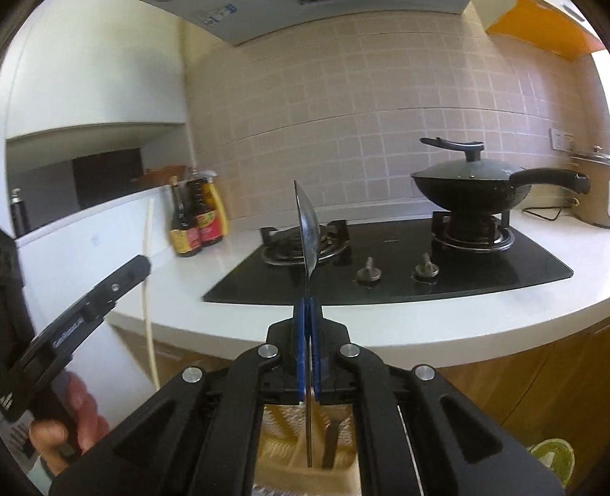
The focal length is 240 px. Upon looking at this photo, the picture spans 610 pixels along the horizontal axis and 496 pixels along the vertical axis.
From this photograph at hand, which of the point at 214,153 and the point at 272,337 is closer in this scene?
the point at 272,337

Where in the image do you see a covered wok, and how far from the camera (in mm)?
(470, 187), 350 mm

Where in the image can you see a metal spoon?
(306, 234)

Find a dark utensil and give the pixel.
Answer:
(331,445)

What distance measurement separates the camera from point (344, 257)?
0.51 meters

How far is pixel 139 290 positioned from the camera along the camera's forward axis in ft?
1.74

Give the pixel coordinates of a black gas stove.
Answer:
(386,265)

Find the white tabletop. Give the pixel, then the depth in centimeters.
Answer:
(425, 324), 27.1 centimeters

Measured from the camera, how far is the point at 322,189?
2.667ft

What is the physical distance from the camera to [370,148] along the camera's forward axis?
2.364 feet

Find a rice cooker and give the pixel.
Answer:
(598, 191)

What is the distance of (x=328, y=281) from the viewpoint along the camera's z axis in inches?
16.77

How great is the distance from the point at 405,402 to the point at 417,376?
0.035 feet

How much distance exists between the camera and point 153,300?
0.47 meters

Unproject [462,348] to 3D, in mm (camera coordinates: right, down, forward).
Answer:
(193, 124, 231)

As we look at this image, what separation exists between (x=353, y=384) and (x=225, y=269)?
1.832 feet

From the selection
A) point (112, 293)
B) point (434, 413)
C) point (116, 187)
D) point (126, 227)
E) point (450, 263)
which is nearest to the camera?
point (434, 413)

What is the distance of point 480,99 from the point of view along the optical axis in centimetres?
53.8

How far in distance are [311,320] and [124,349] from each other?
723 mm

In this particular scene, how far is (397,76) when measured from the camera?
1.967 ft

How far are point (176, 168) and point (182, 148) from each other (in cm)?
11.7

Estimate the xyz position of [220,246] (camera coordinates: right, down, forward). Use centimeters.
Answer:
(-28.6, -0.4, 78.3)

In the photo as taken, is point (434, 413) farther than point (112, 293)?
No
